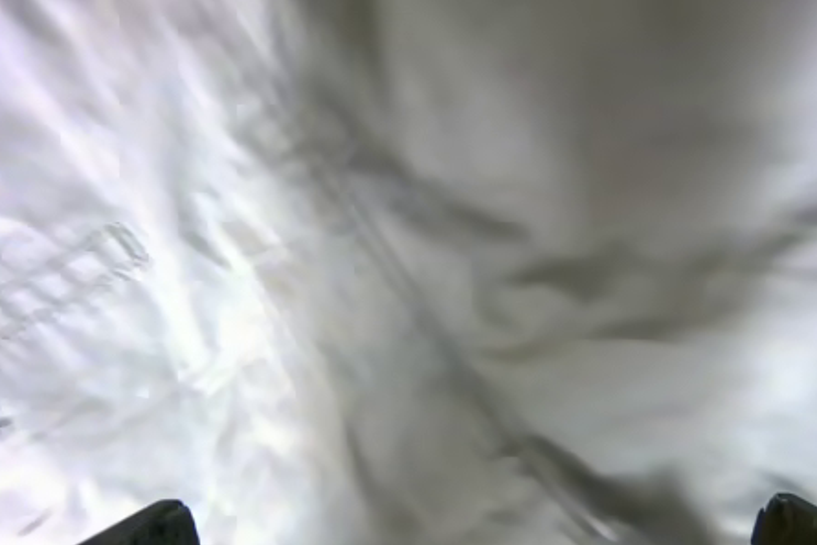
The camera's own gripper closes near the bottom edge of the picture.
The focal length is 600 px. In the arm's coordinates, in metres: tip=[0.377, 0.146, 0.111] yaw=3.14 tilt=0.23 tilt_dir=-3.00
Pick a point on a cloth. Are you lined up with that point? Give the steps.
Cloth: at (465, 278)
Spot straight below the gripper: (391, 270)
Offset right in the picture ≈ 0.027 m
Offset up in the picture ≈ -0.005 m
Picture right, in the arm's axes = (cos(yaw), sin(yaw)) = (cos(3.14), sin(3.14)) = (-1.000, 0.002)
Picture up, in the arm's axes = (-sin(yaw), cos(yaw)) = (-0.002, -1.000)
Move = offset right × picture right + offset up × picture up = 0.027 × (-1.000, 0.002) + (-0.005) × (-0.002, -1.000) = (-0.027, 0.005) m
New position = tip + move = (0.377, 0.146) + (-0.027, 0.005) = (0.350, 0.151) m
Distance to move = √((-0.027)² + 0.005²) = 0.027 m
Lined up (within 0.02 m)? 0.027 ≥ 0.02, so no
